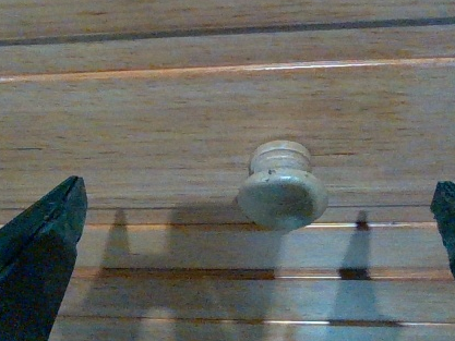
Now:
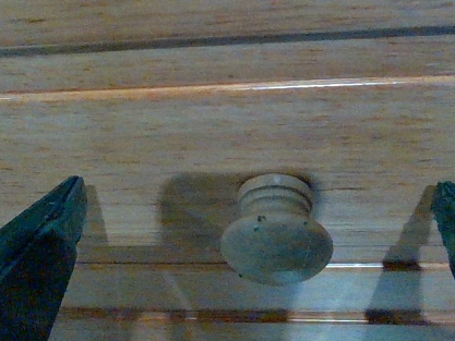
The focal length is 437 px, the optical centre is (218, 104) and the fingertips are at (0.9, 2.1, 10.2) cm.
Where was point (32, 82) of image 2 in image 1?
[88, 63]
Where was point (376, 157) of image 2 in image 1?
[363, 126]
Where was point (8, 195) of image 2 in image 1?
[58, 161]
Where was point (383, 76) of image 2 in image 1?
[367, 59]
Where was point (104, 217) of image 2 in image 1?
[137, 180]
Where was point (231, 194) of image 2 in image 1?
[246, 158]
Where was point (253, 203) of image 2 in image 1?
[264, 163]
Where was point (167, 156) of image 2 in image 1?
[194, 125]
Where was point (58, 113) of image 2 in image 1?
[107, 89]
